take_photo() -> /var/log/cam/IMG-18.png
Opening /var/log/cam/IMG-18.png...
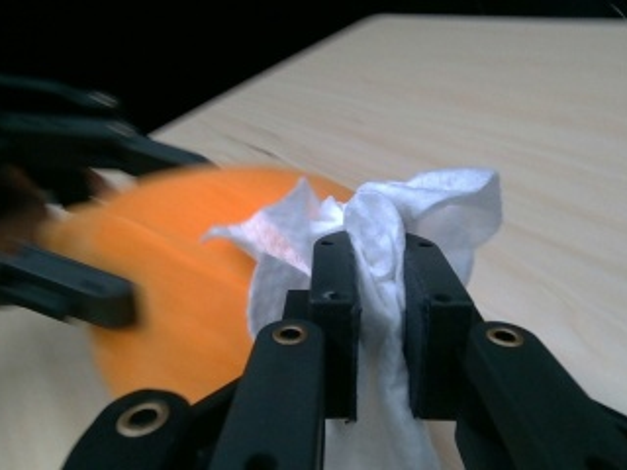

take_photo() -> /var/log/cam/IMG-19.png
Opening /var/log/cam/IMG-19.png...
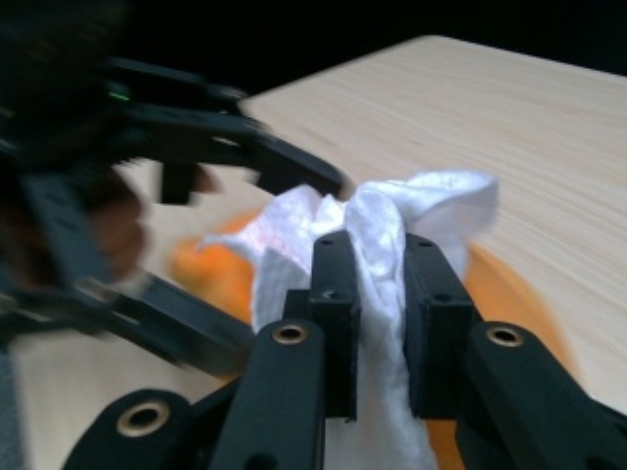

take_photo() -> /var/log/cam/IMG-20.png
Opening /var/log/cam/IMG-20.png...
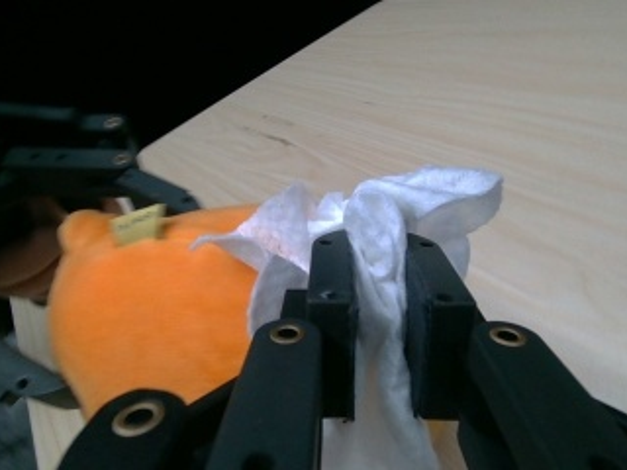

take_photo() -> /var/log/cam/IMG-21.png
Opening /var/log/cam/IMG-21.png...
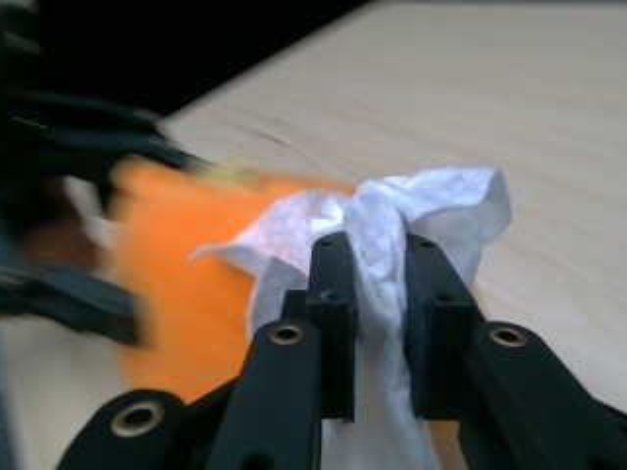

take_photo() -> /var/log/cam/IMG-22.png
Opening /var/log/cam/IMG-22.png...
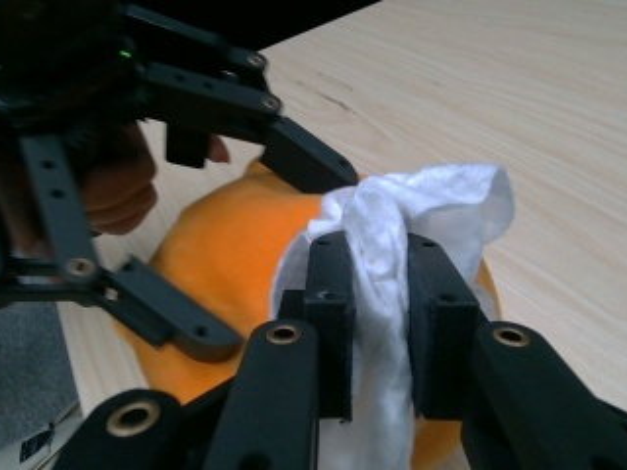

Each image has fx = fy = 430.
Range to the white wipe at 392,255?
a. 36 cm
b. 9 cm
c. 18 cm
b.

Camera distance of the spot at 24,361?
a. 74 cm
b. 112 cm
b.

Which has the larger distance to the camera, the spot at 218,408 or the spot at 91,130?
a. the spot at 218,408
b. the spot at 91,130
b.

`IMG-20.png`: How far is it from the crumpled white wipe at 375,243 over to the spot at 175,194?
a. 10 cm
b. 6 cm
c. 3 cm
a.

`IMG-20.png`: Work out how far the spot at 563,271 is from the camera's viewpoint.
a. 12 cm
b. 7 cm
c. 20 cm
c.

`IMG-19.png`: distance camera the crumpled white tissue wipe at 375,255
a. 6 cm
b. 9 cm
b.

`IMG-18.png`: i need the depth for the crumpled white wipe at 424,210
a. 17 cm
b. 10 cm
b.

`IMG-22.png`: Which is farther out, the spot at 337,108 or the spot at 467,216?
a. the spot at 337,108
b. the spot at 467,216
a.

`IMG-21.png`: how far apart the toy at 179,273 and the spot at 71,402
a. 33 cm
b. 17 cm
b.

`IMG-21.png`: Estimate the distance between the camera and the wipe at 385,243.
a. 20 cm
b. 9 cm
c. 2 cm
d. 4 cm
b.

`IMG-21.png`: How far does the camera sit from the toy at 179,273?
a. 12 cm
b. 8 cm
a.

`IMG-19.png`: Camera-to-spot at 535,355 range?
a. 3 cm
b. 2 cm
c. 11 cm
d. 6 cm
d.

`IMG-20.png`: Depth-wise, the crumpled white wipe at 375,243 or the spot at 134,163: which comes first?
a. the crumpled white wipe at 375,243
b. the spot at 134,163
a.

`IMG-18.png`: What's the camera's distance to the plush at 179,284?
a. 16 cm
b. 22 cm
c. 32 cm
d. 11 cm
d.

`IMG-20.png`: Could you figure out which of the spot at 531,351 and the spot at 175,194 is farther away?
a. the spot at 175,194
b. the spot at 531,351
a.

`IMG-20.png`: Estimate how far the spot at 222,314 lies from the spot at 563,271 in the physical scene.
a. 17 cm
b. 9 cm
a.

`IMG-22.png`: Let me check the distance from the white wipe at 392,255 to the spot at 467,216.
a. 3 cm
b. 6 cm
a.

